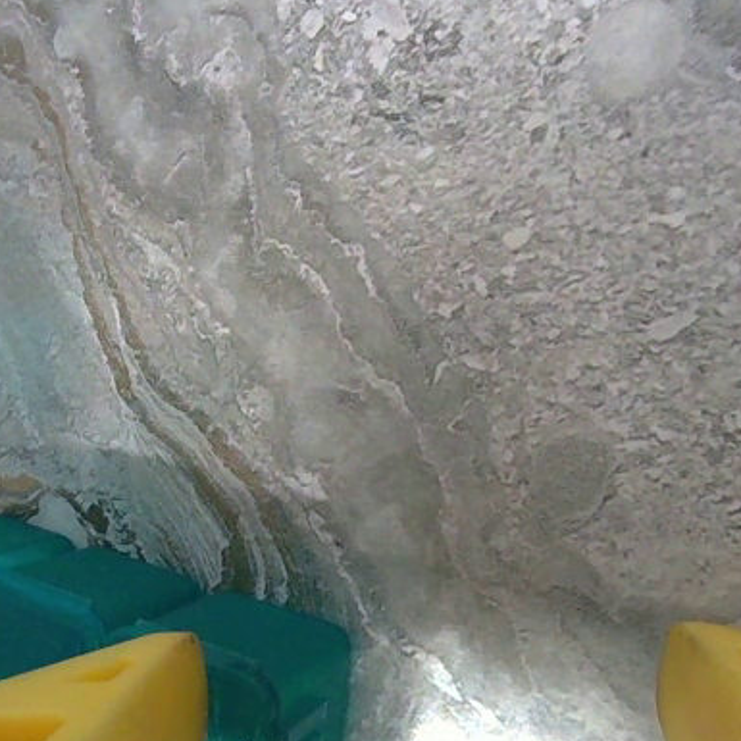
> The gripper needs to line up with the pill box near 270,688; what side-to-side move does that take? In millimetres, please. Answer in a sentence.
Relative to the jaws, the side-to-side position of the pill box near 270,688 is 21 millimetres left.
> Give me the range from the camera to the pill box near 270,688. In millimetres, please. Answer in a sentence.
From the look of it, the pill box near 270,688 is 94 millimetres from the camera.
